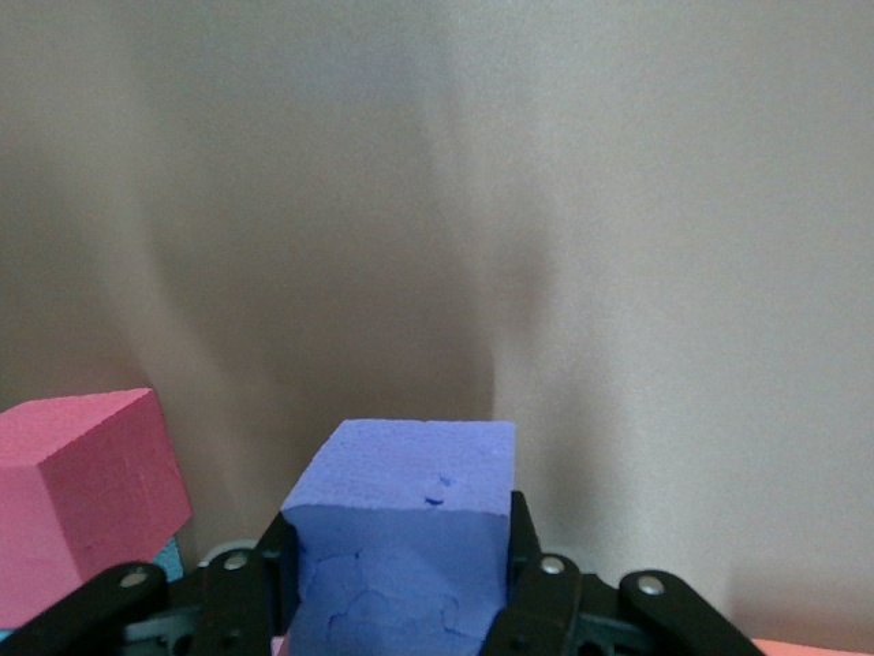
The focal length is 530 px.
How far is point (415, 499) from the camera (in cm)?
13.1
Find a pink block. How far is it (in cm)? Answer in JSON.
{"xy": [92, 491], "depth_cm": 17.6}
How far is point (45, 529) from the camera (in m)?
0.163
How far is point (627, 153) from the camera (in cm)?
18.0
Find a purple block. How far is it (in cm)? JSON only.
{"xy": [399, 509], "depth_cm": 12.7}
